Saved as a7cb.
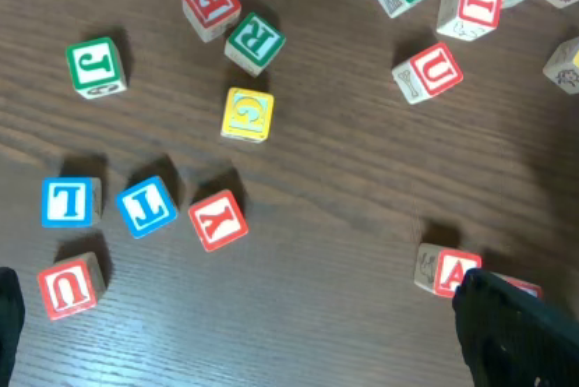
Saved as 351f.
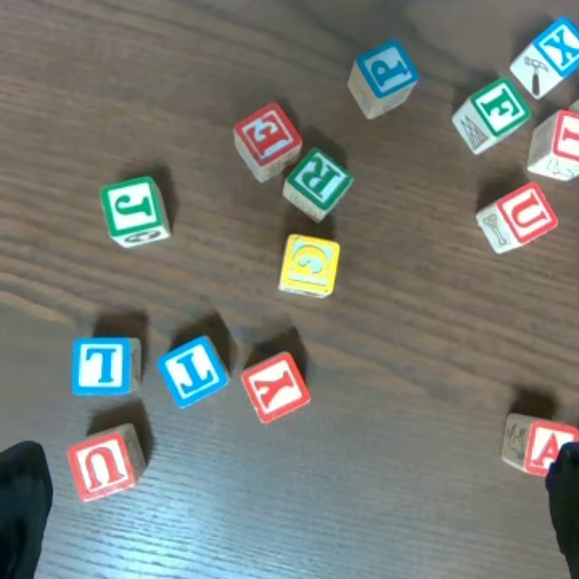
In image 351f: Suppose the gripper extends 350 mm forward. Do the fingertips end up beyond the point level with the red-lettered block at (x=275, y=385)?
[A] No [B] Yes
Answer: [B]
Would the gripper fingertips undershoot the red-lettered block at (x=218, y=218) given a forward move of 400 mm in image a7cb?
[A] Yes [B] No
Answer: [B]
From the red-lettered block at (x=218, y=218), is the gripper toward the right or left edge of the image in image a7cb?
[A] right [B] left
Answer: [A]
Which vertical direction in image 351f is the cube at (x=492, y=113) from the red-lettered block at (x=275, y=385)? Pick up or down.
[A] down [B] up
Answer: [B]
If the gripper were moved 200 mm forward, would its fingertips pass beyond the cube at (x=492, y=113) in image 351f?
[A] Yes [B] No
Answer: [B]
